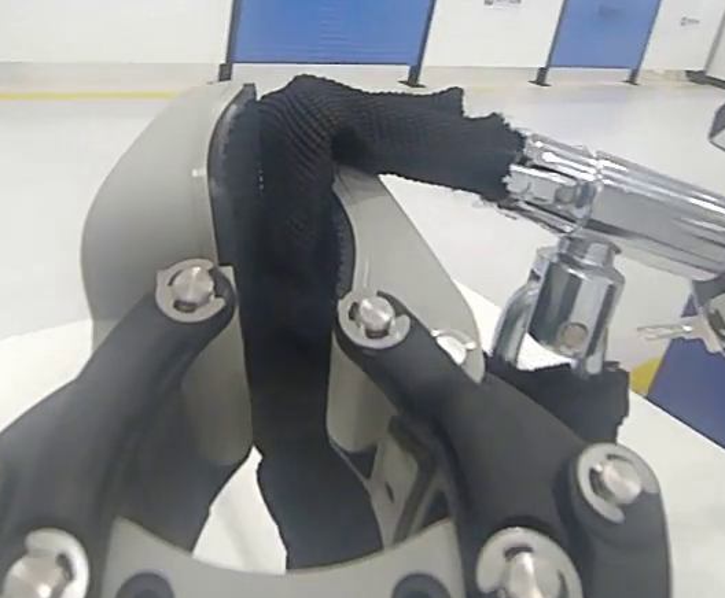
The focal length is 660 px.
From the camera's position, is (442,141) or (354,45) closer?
(442,141)

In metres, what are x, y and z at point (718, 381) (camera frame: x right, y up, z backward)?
(0.650, -0.147, -1.314)

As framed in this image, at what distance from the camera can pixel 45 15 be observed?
106.89 inches

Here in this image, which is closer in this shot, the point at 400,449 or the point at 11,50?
the point at 400,449

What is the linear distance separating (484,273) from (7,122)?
1986mm

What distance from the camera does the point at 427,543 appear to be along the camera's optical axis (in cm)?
7.4

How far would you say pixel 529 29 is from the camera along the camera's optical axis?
4391mm

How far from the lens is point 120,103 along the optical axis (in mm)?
2948

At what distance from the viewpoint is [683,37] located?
5.261 metres

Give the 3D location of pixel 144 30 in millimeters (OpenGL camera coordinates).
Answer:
(-1079, 1315, -3022)

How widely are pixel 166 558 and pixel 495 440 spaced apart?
38 millimetres

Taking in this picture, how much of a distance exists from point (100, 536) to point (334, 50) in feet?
12.705

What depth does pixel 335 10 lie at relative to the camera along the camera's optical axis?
3.488 metres

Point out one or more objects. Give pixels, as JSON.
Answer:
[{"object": "cable", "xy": [280, 336]}, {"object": "key", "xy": [668, 331]}]

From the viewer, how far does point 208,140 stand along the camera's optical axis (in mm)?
108

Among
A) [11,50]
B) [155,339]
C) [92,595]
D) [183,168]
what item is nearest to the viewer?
[92,595]

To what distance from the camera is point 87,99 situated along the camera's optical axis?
2918 millimetres

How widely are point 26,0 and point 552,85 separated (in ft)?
11.848
